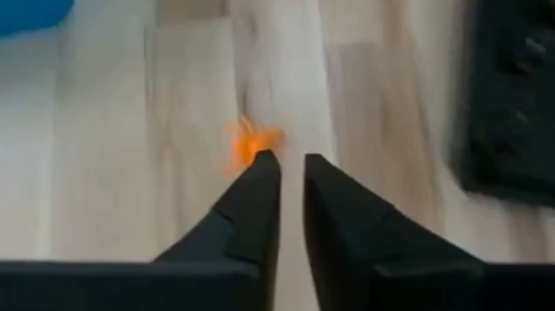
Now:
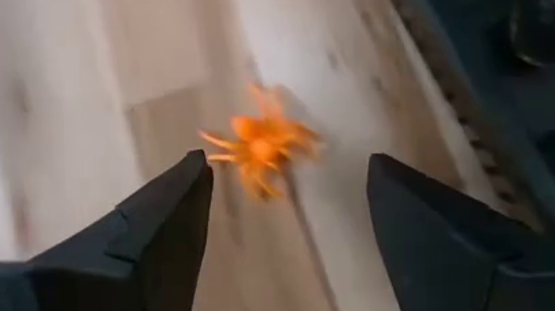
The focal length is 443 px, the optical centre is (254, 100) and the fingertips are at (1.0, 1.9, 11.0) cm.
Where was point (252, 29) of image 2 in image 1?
[416, 23]
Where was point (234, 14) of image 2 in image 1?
[406, 9]
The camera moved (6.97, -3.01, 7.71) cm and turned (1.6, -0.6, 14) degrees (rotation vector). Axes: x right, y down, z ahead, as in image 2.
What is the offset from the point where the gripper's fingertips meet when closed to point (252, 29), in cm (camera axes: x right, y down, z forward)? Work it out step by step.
In image 1: (416, 23)
Lens distortion: small
Corrected for the turn = (416, 23) rotated by (-1.6, 0.6, -14) degrees = (398, -2)
Disparity in x = 398 - 252 = 146 px
Pixels from centre = 398 - 254 = 144 px
Depth = (focal length * move right - pixels from centre * move ahead) / disparity = (443 * 6.97 - 144 * 7.71) / 146 = (3087.71 - 1110.24) / 146 = 1977.47 / 146 = 13.5 cm
Right of the camera = (x - centre x) * depth / focal length = (252 - 254) * 13.5 / 443 = -0.1 cm
Down from the camera = (y - centre y) * depth / focal length = (29 - 100) * 13.5 / 443 = -2.2 cm
From the fingertips = (right, down, depth) - fingertips = (-0.1, -2.2, 13.5) - (1.0, 1.9, 11.0) = (-1.1, -4.1, 2.5) cm
Between the fingers? no
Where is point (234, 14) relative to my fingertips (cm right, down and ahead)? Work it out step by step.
In image 1: (406, 9)
Lens distortion: small
Corrected for the turn = (406, 9) rotated by (-1.6, 0.6, -14) degrees = (385, -13)
Disparity in x = 385 - 234 = 151 px
Pixels from centre = 385 - 254 = 131 px
Depth = (focal length * move right - pixels from centre * move ahead) / disparity = (443 * 6.97 - 131 * 7.71) / 151 = (3087.71 - 1010.01) / 151 = 2077.7 / 151 = 13.8 cm
Right of the camera = (x - centre x) * depth / focal length = (234 - 254) * 13.8 / 443 = -0.6 cm
Down from the camera = (y - centre y) * depth / focal length = (14 - 100) * 13.8 / 443 = -2.7 cm
From the fingertips = (right, down, depth) - fingertips = (-0.6, -2.7, 13.8) - (1.0, 1.9, 11.0) = (-1.6, -4.6, 2.8) cm
Between the fingers? no
